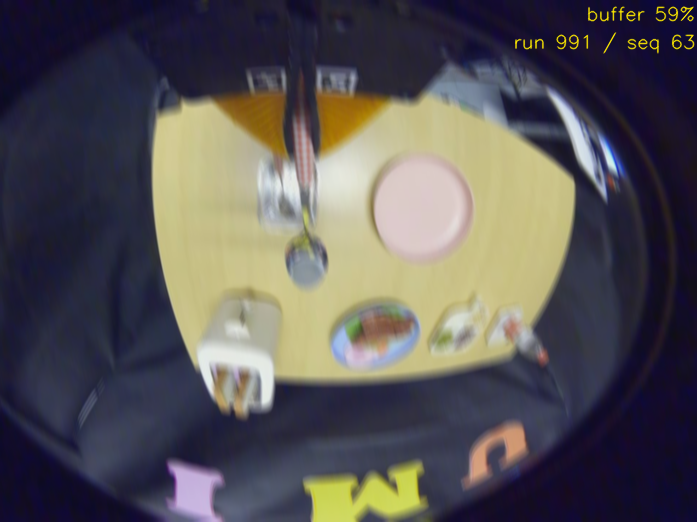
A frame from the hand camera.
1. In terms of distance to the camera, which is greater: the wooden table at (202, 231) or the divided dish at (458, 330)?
the divided dish
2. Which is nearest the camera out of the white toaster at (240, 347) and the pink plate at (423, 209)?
the white toaster
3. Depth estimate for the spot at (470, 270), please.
approximately 483 mm
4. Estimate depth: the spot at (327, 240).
approximately 398 mm
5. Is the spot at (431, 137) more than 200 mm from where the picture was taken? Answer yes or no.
yes
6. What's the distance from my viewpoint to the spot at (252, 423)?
approximately 452 mm
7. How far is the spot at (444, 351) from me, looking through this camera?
approximately 572 mm
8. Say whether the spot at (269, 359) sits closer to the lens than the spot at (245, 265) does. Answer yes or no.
yes
